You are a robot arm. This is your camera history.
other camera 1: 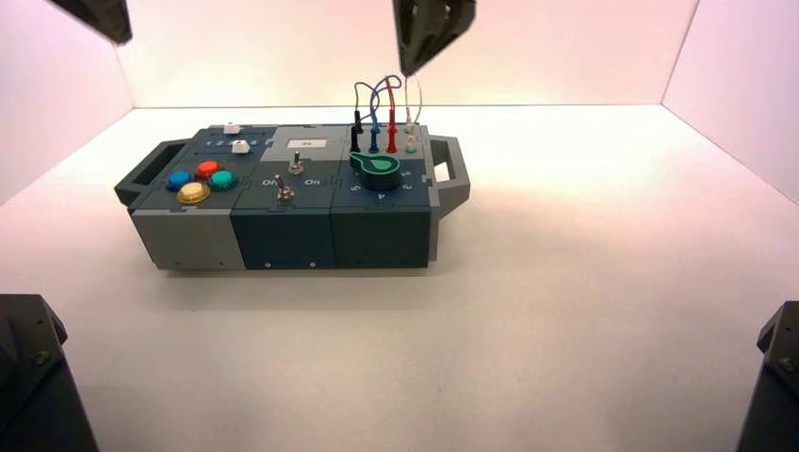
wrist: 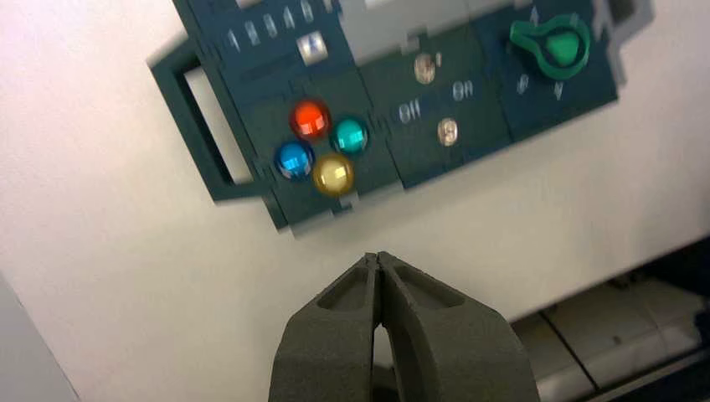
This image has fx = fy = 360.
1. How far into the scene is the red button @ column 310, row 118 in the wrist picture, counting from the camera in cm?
27.5 centimetres.
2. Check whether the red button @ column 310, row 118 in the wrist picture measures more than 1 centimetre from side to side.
Yes.
